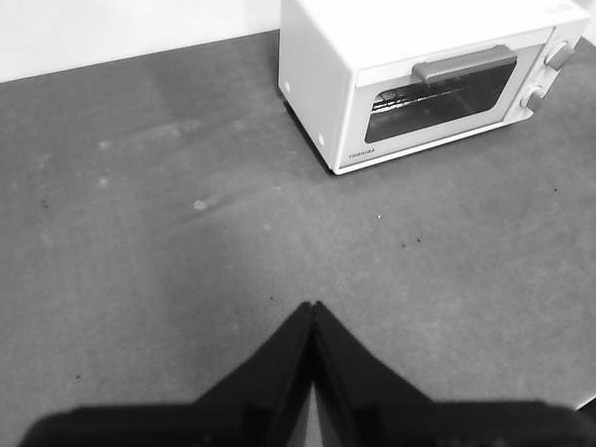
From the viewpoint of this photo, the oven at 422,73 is 504 millimetres away.
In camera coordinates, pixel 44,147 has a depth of 653 millimetres.
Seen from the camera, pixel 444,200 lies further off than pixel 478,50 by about 107 millimetres.
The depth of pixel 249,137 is 690 millimetres.
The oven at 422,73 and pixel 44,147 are 525 millimetres apart.
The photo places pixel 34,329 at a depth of 502 millimetres.
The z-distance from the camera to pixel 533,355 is 514 millimetres.
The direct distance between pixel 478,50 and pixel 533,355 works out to 364 millimetres.
